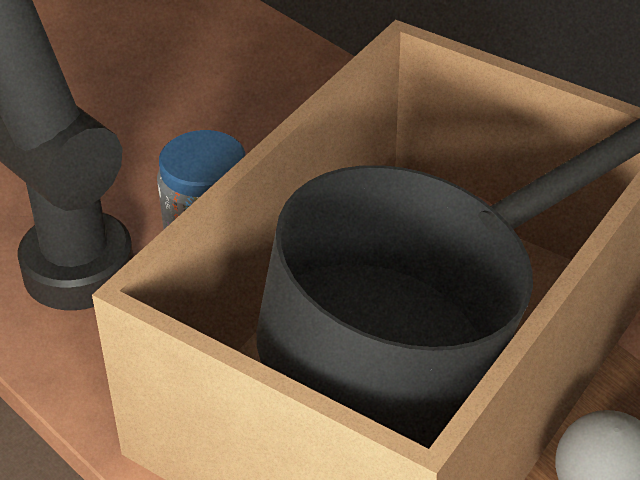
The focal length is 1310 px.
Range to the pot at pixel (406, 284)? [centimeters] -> Roughly 95 centimeters.
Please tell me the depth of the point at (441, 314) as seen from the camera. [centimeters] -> Roughly 94 centimeters.
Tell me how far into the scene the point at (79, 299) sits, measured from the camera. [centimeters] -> Roughly 107 centimeters.
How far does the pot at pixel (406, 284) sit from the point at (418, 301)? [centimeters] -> Roughly 2 centimeters.
